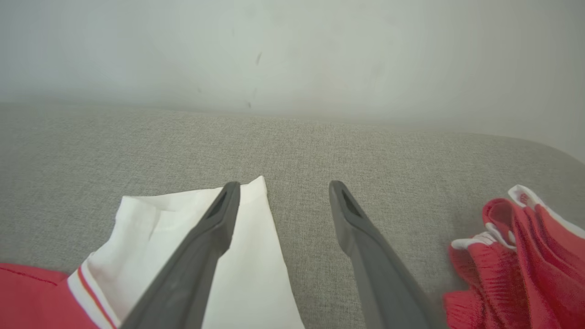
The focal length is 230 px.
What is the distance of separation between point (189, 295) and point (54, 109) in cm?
37.8

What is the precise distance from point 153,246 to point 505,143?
0.371m

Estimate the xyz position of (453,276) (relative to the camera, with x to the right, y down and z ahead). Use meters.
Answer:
(0.117, 0.082, 0.159)

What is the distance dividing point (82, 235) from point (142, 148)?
0.314 feet

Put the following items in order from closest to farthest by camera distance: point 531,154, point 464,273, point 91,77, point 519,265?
point 519,265 < point 464,273 < point 531,154 < point 91,77

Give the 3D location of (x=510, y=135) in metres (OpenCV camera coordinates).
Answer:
(0.352, -0.046, 0.350)

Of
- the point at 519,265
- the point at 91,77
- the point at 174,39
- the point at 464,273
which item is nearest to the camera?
the point at 519,265

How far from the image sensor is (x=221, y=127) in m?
0.258

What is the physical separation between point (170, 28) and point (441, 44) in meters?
0.349

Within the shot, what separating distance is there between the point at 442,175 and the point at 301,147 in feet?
0.465

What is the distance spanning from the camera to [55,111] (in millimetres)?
280

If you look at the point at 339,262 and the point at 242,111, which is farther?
the point at 242,111

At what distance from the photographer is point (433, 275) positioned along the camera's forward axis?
159 mm

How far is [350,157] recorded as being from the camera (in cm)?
23.0

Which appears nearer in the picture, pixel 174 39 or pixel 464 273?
pixel 464 273

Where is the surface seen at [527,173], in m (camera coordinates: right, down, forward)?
(0.246, 0.010, 0.225)

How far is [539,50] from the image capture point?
0.248 metres

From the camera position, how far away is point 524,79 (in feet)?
0.913

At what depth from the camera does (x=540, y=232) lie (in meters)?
0.130

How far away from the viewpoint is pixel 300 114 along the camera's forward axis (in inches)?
15.28

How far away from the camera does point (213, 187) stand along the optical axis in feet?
0.660

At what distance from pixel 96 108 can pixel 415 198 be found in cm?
38.6

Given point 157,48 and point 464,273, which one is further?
point 157,48
